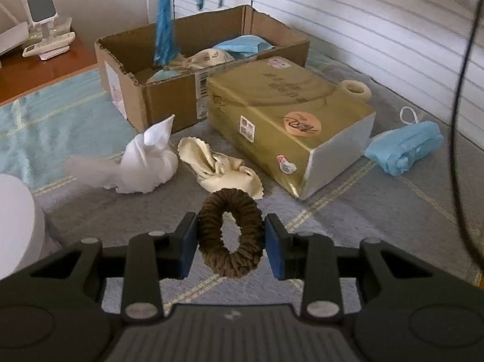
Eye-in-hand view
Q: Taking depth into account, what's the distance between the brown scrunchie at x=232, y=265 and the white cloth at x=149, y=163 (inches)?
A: They're about 5.2 in apart.
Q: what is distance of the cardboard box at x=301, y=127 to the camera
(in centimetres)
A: It's roughly 22.4 cm from the lens.
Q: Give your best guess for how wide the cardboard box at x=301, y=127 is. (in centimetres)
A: Around 13.9 cm, I'd say.
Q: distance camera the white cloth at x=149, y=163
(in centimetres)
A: Somewhere near 23.9 cm.
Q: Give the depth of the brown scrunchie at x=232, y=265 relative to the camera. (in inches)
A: It's roughly 5.1 in from the lens.
